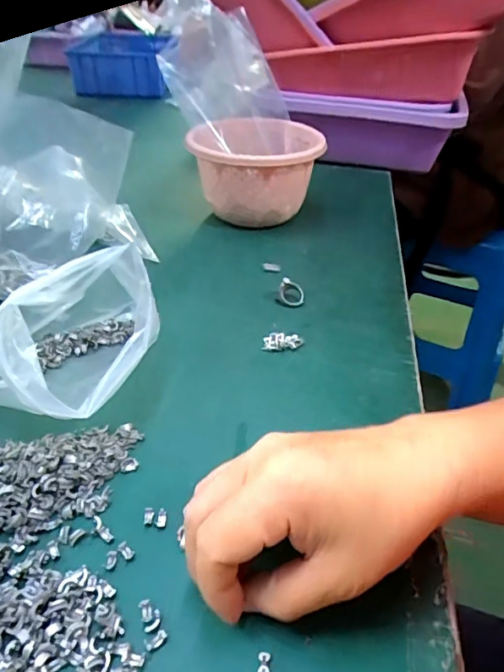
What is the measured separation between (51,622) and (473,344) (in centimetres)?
120.4

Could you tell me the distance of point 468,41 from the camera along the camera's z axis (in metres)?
0.549

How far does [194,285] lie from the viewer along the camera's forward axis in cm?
46.1

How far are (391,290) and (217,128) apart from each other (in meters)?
0.292

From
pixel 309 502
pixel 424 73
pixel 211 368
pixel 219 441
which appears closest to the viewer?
pixel 309 502

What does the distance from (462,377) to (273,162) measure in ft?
3.209

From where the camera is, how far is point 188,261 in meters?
0.495

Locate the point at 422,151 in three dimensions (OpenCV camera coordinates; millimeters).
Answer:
(227, -245, 653)

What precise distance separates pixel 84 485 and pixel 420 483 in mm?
180

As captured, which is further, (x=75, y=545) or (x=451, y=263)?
(x=451, y=263)

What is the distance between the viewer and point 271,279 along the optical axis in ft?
1.522

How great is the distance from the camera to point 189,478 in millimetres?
285

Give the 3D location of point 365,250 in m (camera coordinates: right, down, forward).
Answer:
(0.120, -0.090, 0.518)

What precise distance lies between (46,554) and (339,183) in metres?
0.577

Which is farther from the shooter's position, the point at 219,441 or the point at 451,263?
the point at 451,263

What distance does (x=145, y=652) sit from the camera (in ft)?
0.695

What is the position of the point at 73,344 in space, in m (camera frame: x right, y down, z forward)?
(-0.136, 0.007, 0.375)

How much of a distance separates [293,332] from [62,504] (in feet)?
0.696

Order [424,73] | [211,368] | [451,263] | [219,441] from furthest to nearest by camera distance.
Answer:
[451,263] → [424,73] → [211,368] → [219,441]

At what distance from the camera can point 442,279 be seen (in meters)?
1.454

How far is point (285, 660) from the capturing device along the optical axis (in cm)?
21.2

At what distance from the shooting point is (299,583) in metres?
0.203

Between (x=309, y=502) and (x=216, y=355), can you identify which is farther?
(x=216, y=355)
